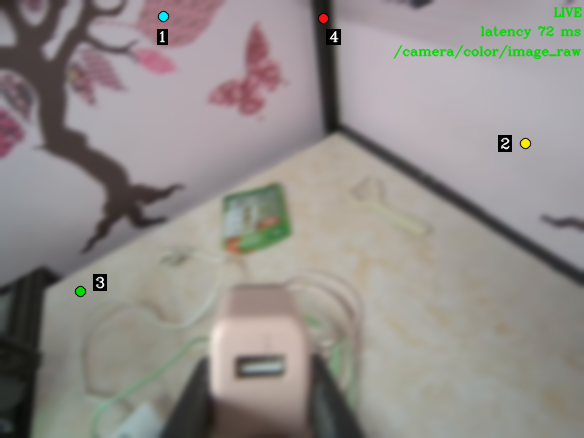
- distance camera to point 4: 62 cm
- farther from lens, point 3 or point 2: point 3
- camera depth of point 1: 49 cm
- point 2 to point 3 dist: 75 cm
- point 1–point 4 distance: 32 cm
